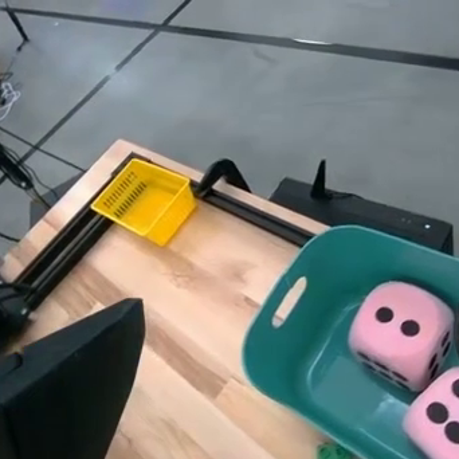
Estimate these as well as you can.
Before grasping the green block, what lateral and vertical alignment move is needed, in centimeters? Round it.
Right 6 cm, down 29 cm

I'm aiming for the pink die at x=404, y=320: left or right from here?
Right

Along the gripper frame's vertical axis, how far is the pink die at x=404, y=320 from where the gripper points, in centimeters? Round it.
Down 16 cm

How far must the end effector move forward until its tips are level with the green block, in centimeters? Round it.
23 cm

